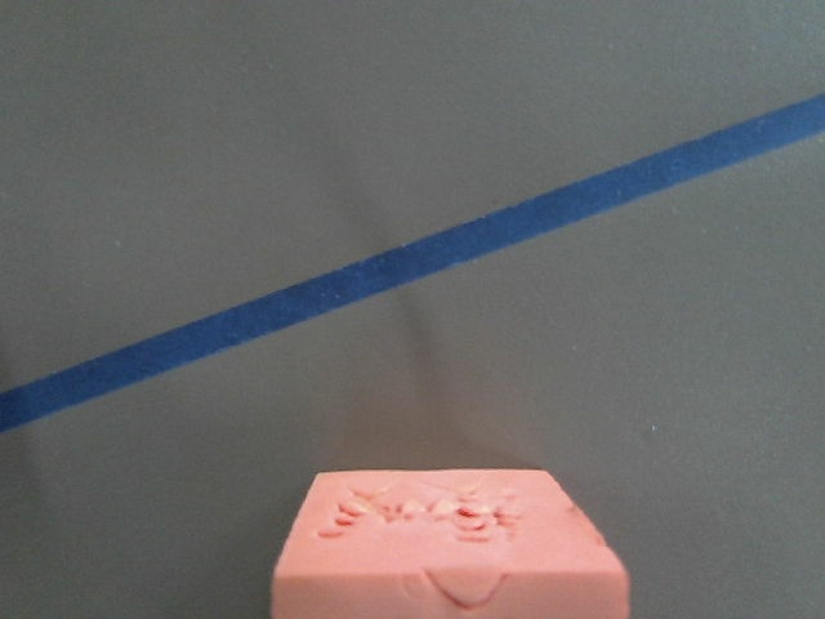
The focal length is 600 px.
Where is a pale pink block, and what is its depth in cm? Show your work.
Pixel: (491, 542)
Edges: (285, 544), (605, 544)
Size in the image = 605 - 285 = 320 px
Physical size ≈ 6.0 cm
Depth = focal length * physical size / size in the image = 600 * 6.0 / 320 = 11.2 cm
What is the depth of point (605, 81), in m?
0.158
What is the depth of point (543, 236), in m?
0.159
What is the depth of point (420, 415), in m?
0.160
